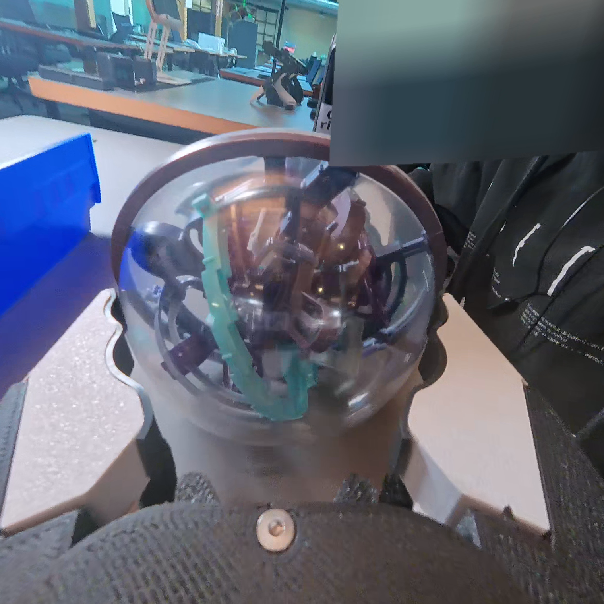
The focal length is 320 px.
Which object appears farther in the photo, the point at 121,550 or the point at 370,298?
the point at 370,298

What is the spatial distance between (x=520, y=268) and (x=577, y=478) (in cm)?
26.9

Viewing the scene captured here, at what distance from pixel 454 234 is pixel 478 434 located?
37.4 centimetres

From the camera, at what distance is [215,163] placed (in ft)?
0.333

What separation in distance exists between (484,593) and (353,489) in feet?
0.072

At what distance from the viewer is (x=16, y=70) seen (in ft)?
9.452

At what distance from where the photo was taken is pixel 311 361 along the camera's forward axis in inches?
4.68

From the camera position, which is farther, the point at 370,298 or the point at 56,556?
the point at 370,298

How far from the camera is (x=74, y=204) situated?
29.4cm

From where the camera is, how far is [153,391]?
0.204 m

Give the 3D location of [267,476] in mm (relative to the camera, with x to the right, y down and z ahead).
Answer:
(-21, 100, 180)

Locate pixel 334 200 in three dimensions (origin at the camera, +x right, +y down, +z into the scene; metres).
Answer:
(0.010, -0.033, 0.108)

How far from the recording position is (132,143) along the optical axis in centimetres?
63.2

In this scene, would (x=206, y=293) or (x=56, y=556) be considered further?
(x=206, y=293)

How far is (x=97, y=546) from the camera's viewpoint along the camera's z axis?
1.76 inches

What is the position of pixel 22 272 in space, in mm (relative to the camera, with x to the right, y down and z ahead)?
(-222, -23, 237)

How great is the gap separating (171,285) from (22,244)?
0.687 ft

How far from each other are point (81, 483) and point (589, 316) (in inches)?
11.95

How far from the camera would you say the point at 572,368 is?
0.808 feet

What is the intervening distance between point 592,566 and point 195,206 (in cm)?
12.1

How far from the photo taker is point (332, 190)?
0.107 metres
